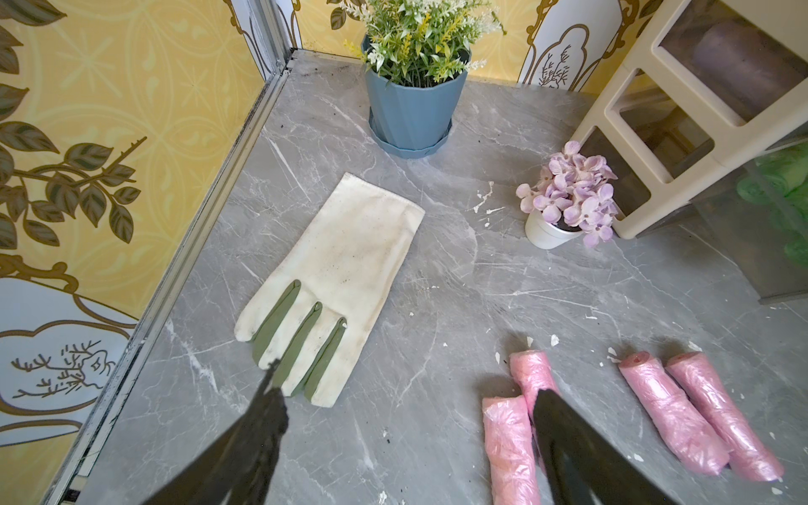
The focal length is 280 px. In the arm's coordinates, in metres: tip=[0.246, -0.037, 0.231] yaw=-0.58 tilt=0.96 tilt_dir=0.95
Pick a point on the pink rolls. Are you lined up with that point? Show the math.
Pink rolls: at (510, 440)
Going straight down, the gripper lands at: (394, 405)
Offset right in the picture ≈ 0.105 m
Offset up in the picture ≈ -0.028 m
Picture right, in the arm's axes = (cos(yaw), sin(yaw)) = (cos(-0.58), sin(-0.58)) = (0.836, -0.548)
Picture up, in the arm's axes = (-sin(yaw), cos(yaw)) = (0.548, 0.836)
Move = offset right × picture right + offset up × picture up = 0.105 × (0.836, -0.548) + (-0.028) × (0.548, 0.836) = (0.072, -0.081) m
New position = tip + move = (0.246, -0.037) + (0.072, -0.081) = (0.318, -0.118) m
Distance to move = √(0.072² + (-0.081)²) = 0.108 m
Lined up (within 0.02 m)? 0.108 ≥ 0.02, so no
